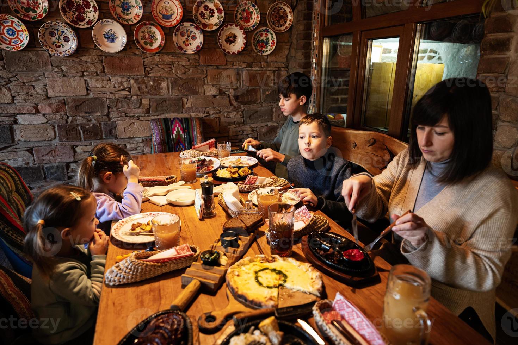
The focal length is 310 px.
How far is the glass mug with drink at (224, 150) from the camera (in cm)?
254.3
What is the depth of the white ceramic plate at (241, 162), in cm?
244.5
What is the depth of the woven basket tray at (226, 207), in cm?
160.4
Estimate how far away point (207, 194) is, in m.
1.522
